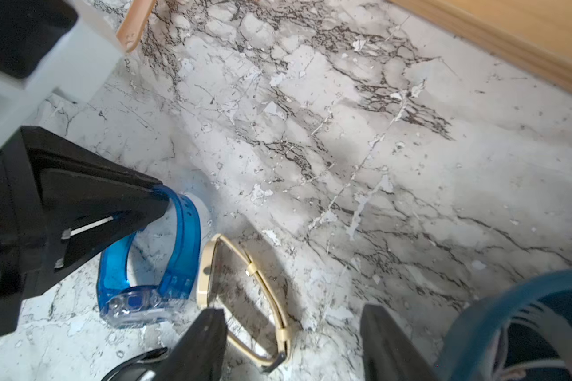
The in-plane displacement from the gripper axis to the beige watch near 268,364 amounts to 9 mm left and 78 mm down.
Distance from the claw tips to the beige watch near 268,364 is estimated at 86 mm.
